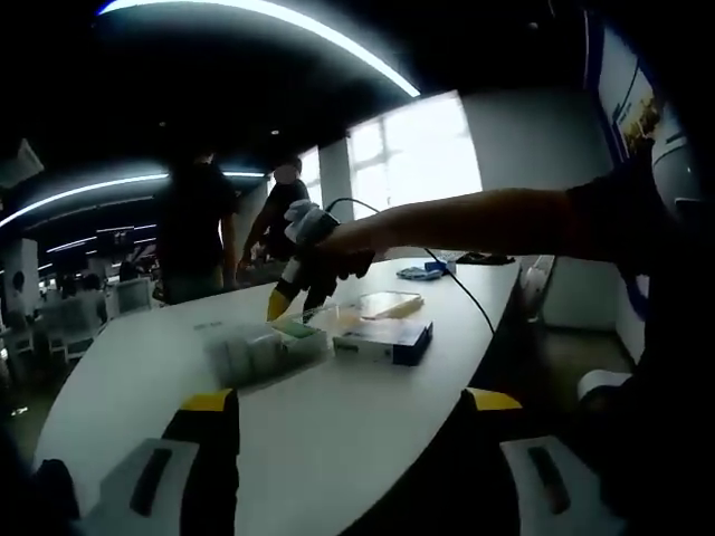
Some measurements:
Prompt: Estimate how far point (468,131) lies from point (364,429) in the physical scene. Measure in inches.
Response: roughly 110.6 inches

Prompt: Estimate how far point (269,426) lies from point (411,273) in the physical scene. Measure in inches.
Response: roughly 37.1 inches

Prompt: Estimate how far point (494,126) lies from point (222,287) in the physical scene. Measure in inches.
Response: roughly 110.5 inches

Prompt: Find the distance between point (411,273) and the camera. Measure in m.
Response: Roughly 1.054 metres from the viewpoint.

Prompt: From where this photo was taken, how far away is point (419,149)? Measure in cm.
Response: 244.1 centimetres.

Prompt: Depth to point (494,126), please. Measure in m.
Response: Approximately 1.753 metres.

